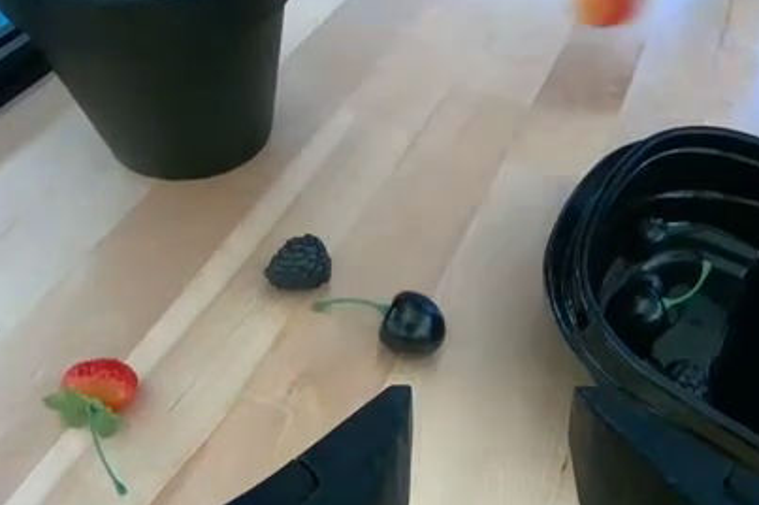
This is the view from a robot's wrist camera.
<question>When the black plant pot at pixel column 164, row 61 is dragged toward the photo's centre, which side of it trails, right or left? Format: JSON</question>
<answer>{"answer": "left"}</answer>
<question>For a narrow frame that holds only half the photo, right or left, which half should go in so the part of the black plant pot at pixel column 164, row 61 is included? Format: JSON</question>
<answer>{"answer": "left"}</answer>
